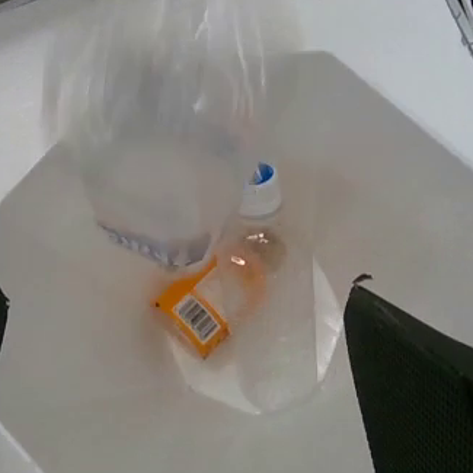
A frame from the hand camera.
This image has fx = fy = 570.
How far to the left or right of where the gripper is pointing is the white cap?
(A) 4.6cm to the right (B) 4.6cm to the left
A
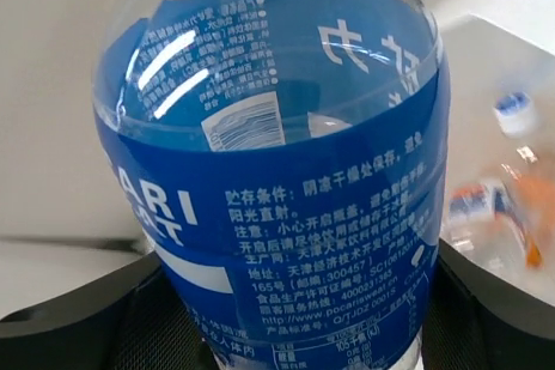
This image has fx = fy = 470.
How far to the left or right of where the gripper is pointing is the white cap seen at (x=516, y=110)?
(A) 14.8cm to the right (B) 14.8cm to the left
A
